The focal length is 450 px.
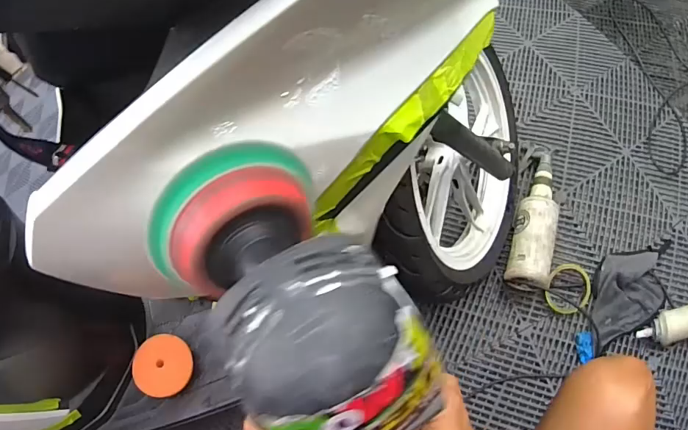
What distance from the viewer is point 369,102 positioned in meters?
0.23

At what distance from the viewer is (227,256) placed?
19.5 cm

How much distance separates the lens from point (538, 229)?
0.76m

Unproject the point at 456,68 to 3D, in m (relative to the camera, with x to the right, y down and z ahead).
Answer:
(0.072, -0.087, 0.262)

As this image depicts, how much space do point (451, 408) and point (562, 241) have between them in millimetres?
686

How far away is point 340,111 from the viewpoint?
0.733 ft

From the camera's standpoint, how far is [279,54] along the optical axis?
17.7 centimetres

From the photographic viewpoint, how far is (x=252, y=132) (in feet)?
0.67

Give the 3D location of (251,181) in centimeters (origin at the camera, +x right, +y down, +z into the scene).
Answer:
(-4.1, -1.5, 19.8)

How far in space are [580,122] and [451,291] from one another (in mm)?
541

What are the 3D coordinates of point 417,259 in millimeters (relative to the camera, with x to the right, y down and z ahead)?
(97, 59, 585)

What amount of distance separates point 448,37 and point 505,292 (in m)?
0.67

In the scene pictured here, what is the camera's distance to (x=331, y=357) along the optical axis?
0.13m

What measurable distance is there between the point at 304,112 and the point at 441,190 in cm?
49.7

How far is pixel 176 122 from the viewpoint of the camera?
180 millimetres

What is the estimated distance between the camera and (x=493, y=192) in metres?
0.84
